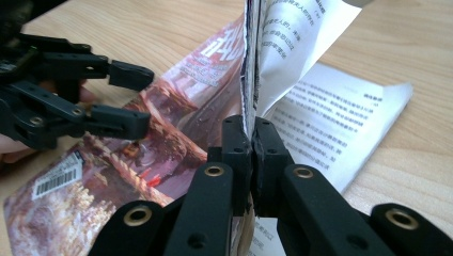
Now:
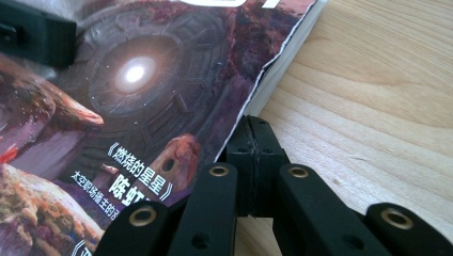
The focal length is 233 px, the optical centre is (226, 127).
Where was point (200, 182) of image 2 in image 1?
on the gripper
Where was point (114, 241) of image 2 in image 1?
on the gripper
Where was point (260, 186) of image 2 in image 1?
moved
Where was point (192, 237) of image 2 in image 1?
on the gripper
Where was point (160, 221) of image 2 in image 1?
on the gripper
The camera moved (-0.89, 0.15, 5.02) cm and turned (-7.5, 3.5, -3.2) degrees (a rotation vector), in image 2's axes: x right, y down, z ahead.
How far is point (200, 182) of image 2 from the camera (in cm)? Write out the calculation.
Same point in image 1: it moves with the camera, so can't triangulate
Depth ≈ 6.4 cm
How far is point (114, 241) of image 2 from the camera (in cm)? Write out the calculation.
Same point in image 1: it moves with the camera, so can't triangulate
Depth ≈ 4.6 cm
